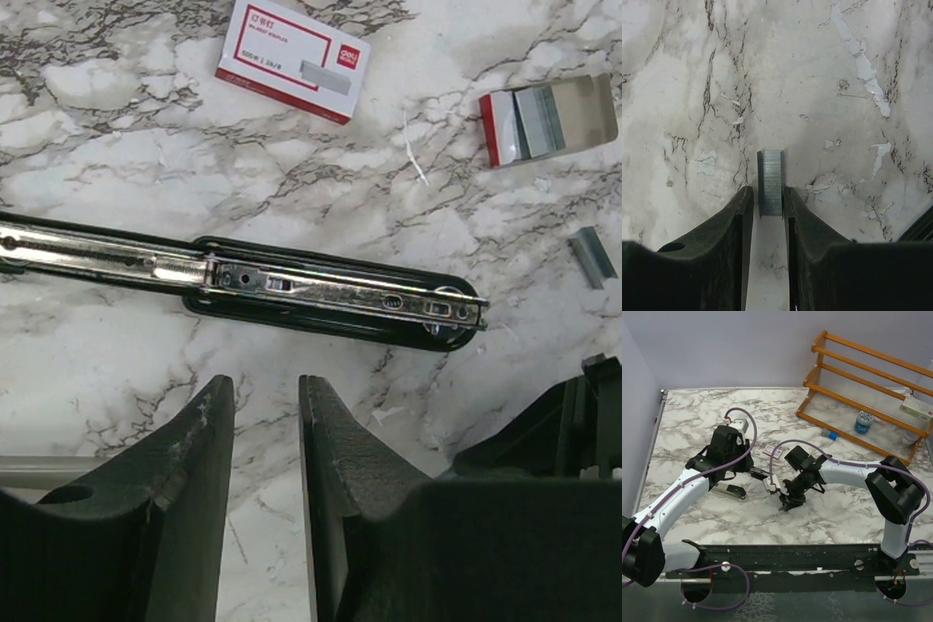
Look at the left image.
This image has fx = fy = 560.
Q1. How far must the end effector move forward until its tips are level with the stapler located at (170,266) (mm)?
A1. About 91 millimeters.

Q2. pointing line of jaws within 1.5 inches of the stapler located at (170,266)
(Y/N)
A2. N

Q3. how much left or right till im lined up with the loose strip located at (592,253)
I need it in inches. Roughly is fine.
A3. Just about 7 inches to the right.

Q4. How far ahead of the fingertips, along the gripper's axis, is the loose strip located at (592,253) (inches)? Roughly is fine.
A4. 6 inches forward.

